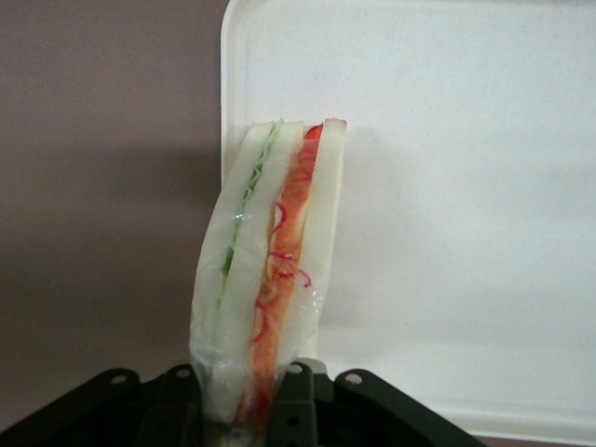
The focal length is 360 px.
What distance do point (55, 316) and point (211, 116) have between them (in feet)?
0.588

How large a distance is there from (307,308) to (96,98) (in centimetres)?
17.4

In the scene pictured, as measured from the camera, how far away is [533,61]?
7.30 inches

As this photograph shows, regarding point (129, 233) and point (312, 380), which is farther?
point (129, 233)

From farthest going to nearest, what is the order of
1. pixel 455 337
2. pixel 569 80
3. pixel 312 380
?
pixel 455 337 > pixel 569 80 > pixel 312 380

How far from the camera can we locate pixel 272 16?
185 millimetres

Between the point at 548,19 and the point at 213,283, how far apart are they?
0.205m

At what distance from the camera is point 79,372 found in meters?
0.263

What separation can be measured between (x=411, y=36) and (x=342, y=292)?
150 millimetres

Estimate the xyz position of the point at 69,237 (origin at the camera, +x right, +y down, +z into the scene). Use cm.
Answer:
(-14.9, 0.6, 23.1)

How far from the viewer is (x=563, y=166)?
0.199 meters

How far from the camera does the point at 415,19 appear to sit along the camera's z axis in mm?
183

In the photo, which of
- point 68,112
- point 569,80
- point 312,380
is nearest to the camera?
point 312,380

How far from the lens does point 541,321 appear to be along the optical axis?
0.227 m

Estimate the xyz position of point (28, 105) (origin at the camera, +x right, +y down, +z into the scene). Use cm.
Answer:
(-15.8, -7.1, 20.8)

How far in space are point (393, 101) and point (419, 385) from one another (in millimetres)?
186

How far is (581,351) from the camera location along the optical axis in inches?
9.12

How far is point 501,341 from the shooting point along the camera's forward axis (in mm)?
233

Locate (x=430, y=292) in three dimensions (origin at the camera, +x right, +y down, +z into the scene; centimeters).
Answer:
(8.2, 4.1, 22.6)

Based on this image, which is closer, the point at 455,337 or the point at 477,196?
the point at 477,196

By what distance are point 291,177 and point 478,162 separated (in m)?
0.112

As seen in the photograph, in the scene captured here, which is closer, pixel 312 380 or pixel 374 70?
pixel 312 380

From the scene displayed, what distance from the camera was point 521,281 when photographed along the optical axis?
0.220 m
